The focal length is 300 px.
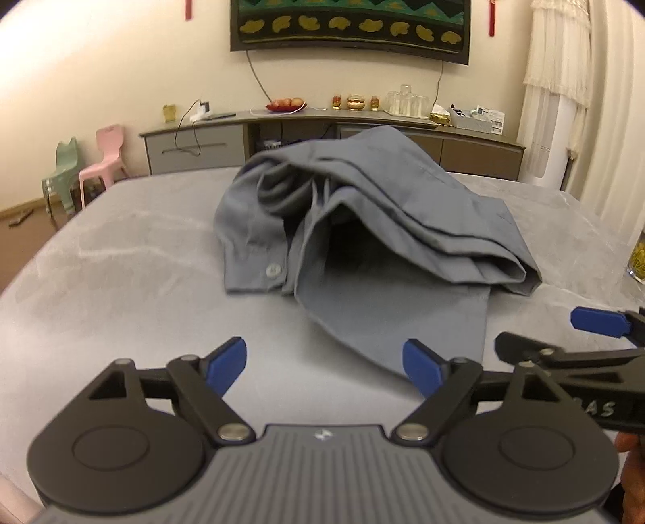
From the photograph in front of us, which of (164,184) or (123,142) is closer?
(164,184)

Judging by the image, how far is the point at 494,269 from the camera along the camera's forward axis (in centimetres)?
30.2

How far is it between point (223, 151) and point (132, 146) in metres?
0.879

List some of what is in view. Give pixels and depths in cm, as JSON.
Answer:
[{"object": "grey marble-patterned table", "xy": [121, 274], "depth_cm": 32.7}]

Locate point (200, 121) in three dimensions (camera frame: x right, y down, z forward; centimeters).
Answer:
(-69.9, -84.8, 141.4)

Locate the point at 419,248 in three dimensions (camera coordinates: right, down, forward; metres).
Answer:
(0.093, -0.026, 0.289)

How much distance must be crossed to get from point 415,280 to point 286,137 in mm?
1669

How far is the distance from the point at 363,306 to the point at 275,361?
9.4 cm

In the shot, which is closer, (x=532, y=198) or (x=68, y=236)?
(x=68, y=236)

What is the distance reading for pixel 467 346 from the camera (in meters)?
0.238

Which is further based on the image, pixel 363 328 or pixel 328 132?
pixel 328 132

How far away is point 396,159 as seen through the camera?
1.282 ft

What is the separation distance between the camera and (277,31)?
1.254 m

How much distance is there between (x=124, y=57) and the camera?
1.249 metres

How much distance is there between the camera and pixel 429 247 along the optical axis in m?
0.314

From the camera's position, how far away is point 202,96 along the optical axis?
5.044 feet

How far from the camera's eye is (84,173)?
1.465 meters

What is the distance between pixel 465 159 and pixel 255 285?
1.654m
